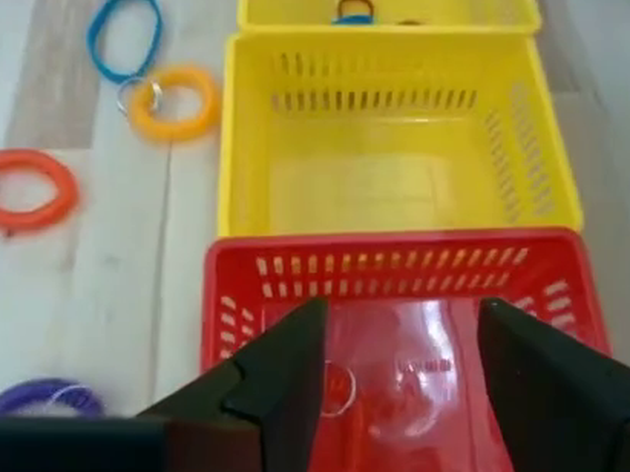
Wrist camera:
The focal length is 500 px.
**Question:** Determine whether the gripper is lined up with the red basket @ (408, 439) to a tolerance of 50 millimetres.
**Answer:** no

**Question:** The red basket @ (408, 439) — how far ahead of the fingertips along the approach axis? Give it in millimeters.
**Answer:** 81

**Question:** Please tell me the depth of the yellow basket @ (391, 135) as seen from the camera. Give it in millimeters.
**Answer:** 289

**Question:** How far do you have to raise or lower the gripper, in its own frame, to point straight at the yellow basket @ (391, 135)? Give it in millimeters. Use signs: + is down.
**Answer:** -6

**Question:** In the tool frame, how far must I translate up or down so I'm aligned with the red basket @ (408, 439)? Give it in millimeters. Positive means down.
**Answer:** 110

